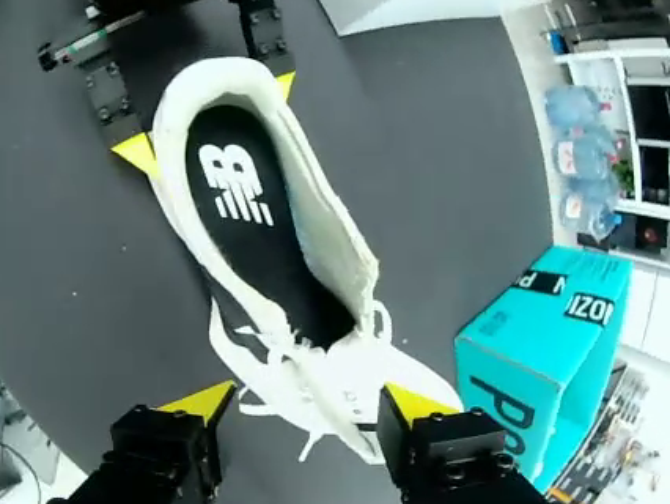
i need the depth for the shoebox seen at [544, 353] The shoebox seen at [544, 353] has a depth from the camera of 29.5 centimeters.
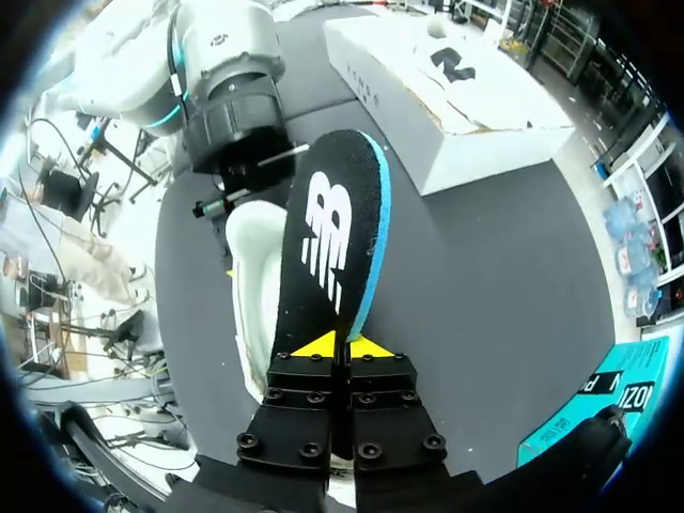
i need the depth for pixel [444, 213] Pixel [444, 213] has a depth from the camera of 24.1 centimeters.
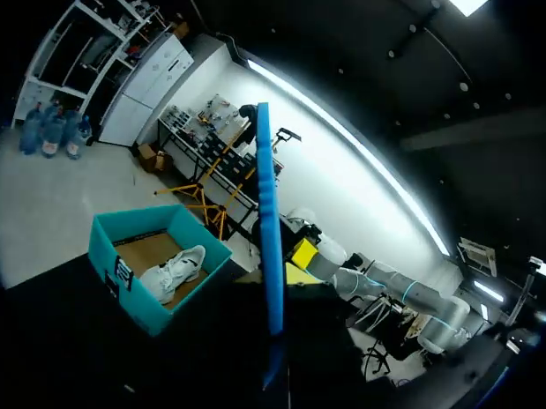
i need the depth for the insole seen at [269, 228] The insole seen at [269, 228] has a depth from the camera of 6.5 centimeters.
